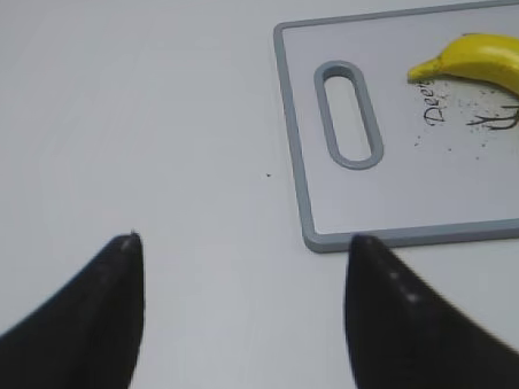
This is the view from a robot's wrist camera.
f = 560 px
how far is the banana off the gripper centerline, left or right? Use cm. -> 20.4 centimeters right
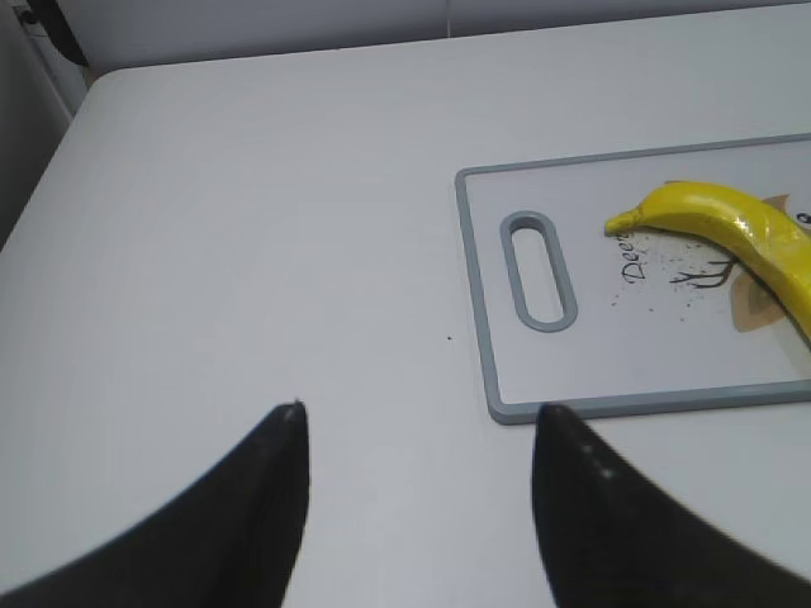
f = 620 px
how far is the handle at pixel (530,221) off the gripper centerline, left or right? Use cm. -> 8.7 centimeters right
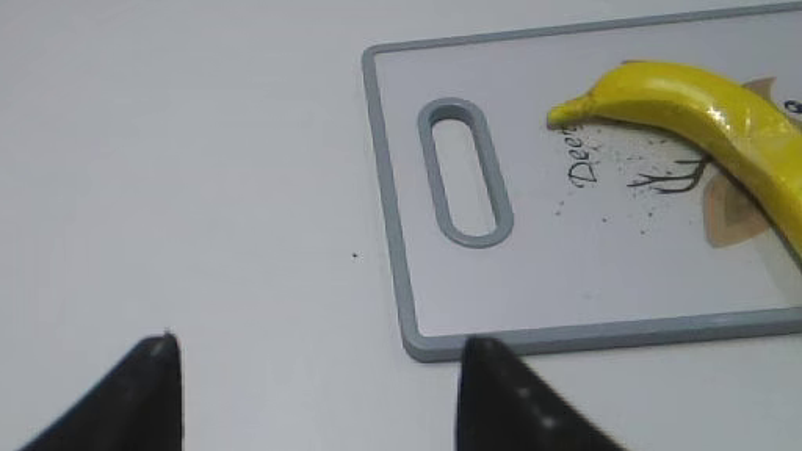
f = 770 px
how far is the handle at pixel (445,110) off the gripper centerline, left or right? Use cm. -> 8.2 centimeters right
